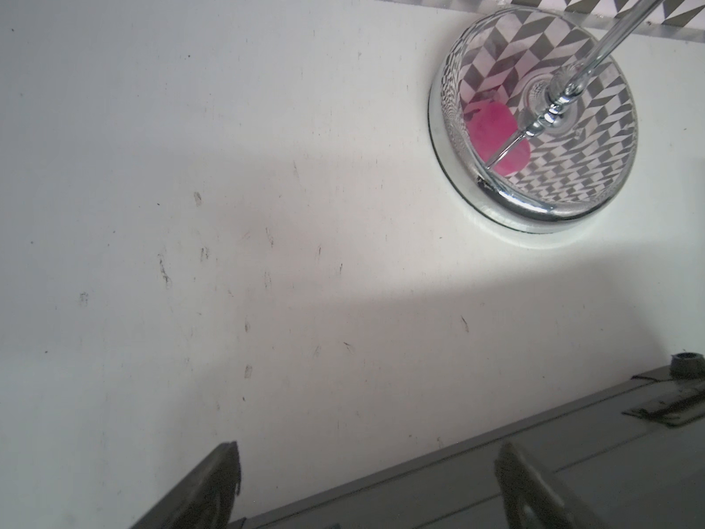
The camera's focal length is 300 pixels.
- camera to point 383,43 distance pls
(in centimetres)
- approximately 22.0 centimetres
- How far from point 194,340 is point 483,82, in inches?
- approximately 10.1 inches
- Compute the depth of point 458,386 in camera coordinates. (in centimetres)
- approximately 18.3 centimetres
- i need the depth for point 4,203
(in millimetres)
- approximately 153 millimetres
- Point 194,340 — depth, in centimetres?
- approximately 15.8 centimetres
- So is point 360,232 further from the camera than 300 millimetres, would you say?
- no
